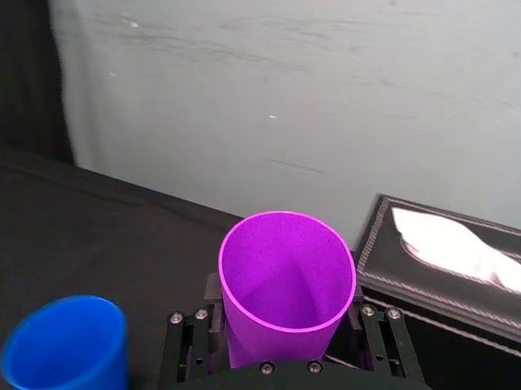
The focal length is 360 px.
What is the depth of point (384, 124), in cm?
59.1
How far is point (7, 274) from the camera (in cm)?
36.6
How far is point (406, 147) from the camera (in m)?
0.59
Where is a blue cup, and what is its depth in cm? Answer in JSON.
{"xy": [66, 346], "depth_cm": 24.6}
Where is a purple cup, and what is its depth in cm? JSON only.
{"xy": [286, 267], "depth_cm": 18.3}
